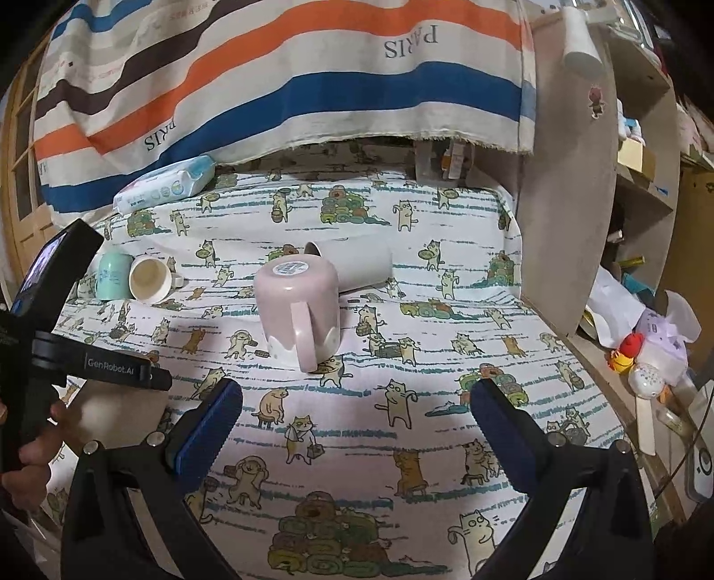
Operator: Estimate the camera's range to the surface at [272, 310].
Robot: The surface at [272, 310] sits about 242 millimeters away.
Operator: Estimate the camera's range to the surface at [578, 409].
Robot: The surface at [578, 409] sits about 197 millimeters away.
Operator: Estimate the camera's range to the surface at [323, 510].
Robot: The surface at [323, 510] sits about 142 millimeters away.
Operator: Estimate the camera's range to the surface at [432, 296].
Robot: The surface at [432, 296] sits about 441 millimeters away.
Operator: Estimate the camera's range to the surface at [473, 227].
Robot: The surface at [473, 227] sits about 423 millimeters away.
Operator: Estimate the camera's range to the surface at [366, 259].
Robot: The surface at [366, 259] sits about 376 millimeters away.
